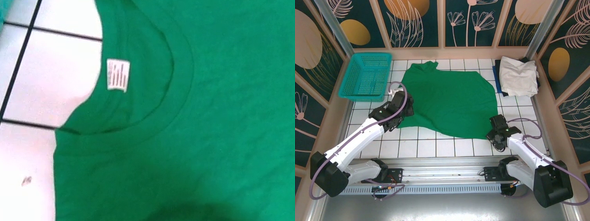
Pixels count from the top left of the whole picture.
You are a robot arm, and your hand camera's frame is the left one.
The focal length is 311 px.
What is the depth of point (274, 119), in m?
0.307
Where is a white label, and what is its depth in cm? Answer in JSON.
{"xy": [118, 75], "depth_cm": 29.5}
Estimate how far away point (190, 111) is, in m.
0.296
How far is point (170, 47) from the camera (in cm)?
31.3
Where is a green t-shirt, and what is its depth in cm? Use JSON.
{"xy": [293, 115], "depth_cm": 31.2}
